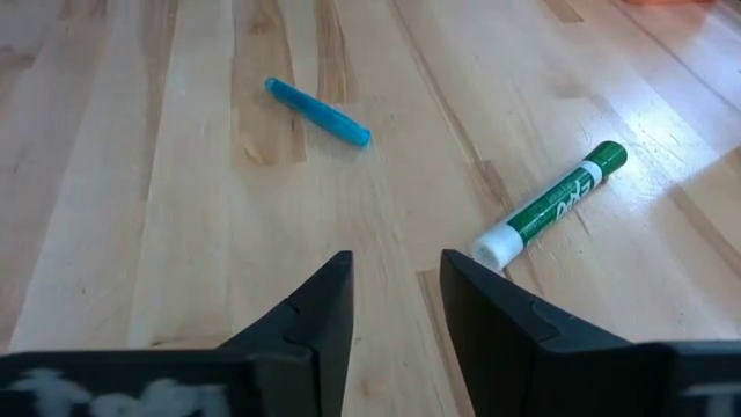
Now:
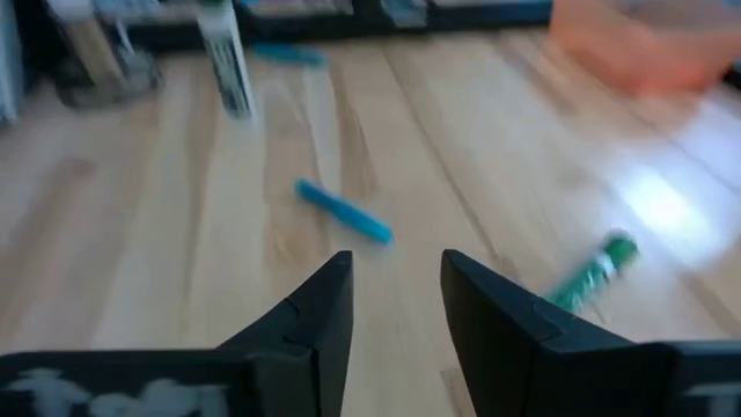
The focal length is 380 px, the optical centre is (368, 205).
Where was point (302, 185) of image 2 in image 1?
[274, 86]
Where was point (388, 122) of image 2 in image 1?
[370, 21]
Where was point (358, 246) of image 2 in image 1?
[334, 149]
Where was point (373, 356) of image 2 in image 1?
hidden
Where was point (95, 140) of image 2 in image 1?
[30, 29]
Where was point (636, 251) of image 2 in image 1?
[625, 161]
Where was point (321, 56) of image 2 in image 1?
out of view
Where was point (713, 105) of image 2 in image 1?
[719, 19]
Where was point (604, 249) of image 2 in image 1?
[593, 159]
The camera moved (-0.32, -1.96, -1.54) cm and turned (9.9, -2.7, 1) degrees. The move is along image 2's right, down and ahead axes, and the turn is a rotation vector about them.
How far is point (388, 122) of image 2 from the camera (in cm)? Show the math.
In image 1: (370, 21)
Lens distortion: small
Corrected for the turn = (370, 21) rotated by (-9.9, 2.7, -1) degrees = (385, 96)
Parallax in y = 96 - 122 = -26 px
Pixels from centre = 96 - 205 = -109 px
Depth = (focal length * move down - pixels from centre * move ahead) / parallax = (380 * (-1.96) - (-109) * (-1.54)) / (-26) = (-744.8 - 167.86) / (-26) = -912.66 / (-26) = 35.1 cm
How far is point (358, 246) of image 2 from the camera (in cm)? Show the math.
In image 1: (334, 149)
Lens distortion: small
Corrected for the turn = (334, 149) rotated by (-9.9, 2.7, -1) degrees = (352, 216)
Parallax in y = 216 - 246 = -30 px
Pixels from centre = 216 - 205 = 11 px
Depth = (focal length * move down - pixels from centre * move ahead) / parallax = (380 * (-1.96) - 11 * (-1.54)) / (-30) = (-744.8 - (-16.94)) / (-30) = -727.86 / (-30) = 24.3 cm
